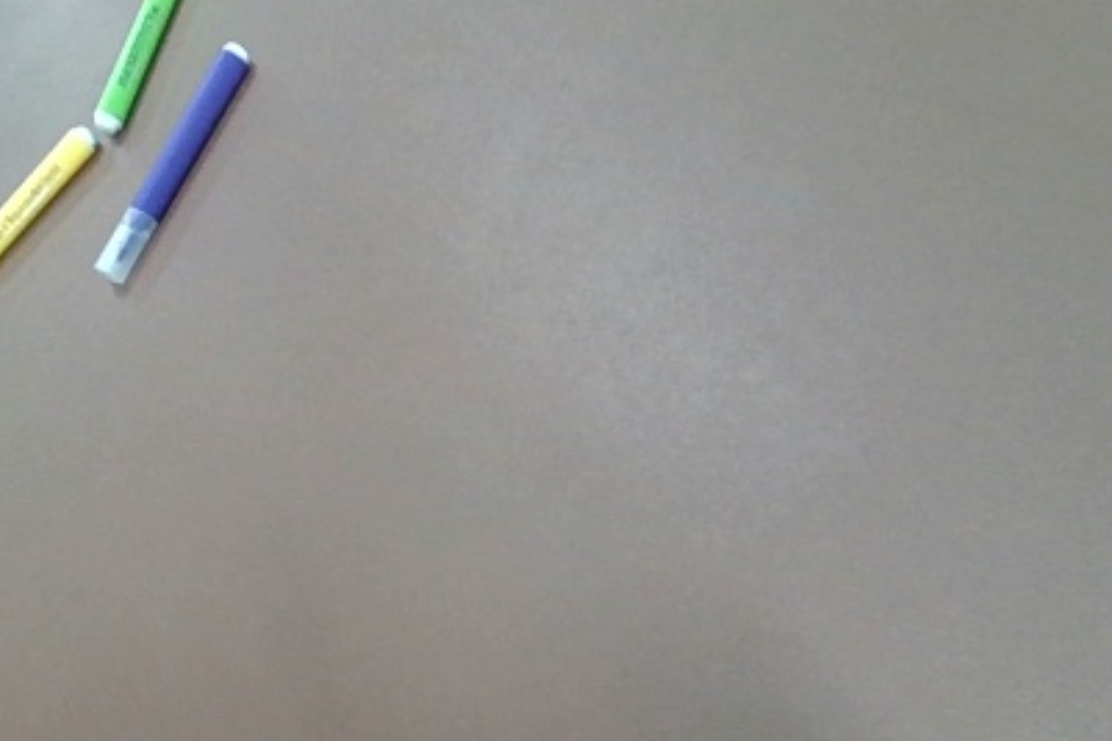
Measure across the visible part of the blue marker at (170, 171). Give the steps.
Actual size ≈ 13.0 cm
Edges: (109, 276), (242, 49)
Size in pixels = √((242 − 109)² + (276 − 49)²) = 263 px
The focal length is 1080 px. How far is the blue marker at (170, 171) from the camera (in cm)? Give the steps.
Distance = focal length × actual size / size in pixels = 1080 × 13.0 / 263 = 53.4 cm
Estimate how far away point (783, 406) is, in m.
0.312
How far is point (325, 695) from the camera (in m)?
0.361
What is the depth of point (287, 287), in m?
0.454
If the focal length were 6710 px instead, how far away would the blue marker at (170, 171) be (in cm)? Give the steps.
Distance = focal length × actual size / size in pixels = 6710 × 13.0 / 263 = 331.7 cm
